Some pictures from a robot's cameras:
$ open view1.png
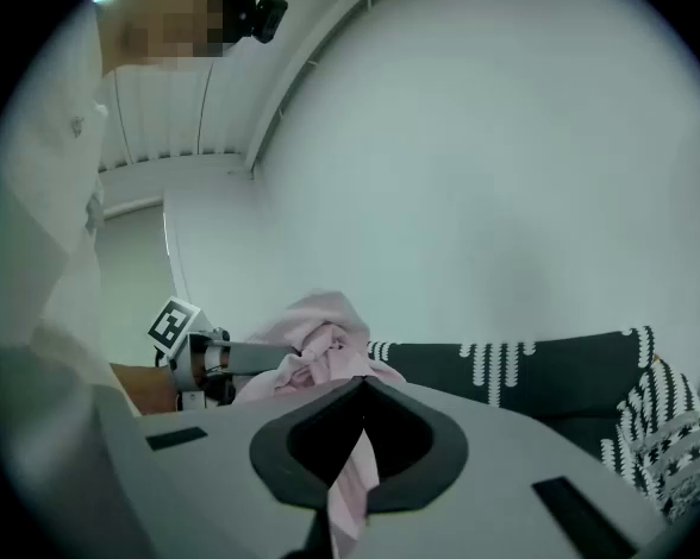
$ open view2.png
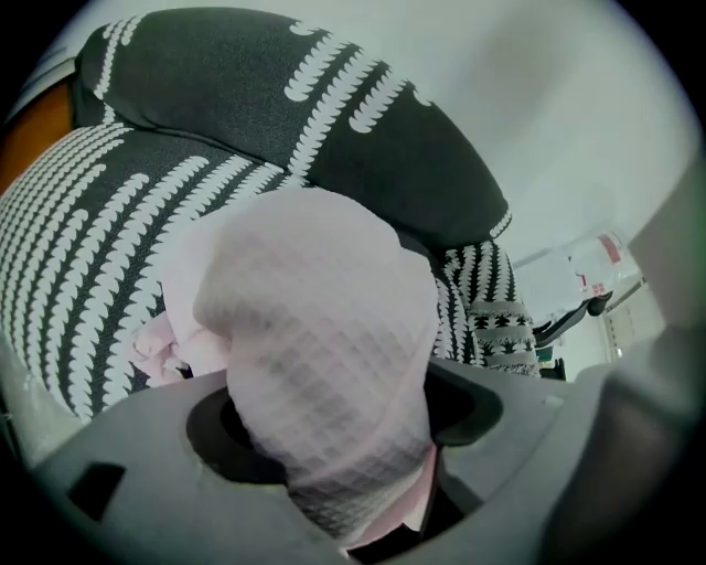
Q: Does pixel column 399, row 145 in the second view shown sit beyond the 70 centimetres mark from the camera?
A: no
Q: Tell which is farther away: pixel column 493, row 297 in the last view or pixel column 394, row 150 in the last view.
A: pixel column 493, row 297 in the last view
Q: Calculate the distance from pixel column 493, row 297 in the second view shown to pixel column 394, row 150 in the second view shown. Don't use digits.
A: forty-nine centimetres
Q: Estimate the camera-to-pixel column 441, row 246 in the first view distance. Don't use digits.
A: seventy-one centimetres
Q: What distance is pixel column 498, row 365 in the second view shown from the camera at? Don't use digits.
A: thirty-four centimetres
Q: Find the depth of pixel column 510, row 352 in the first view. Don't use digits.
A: fifty-two centimetres
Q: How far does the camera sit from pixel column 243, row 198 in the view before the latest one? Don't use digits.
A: one hundred seventy-four centimetres
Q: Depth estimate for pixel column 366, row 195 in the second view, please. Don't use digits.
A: thirty-eight centimetres
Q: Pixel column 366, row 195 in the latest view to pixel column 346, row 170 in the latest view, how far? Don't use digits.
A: eight centimetres
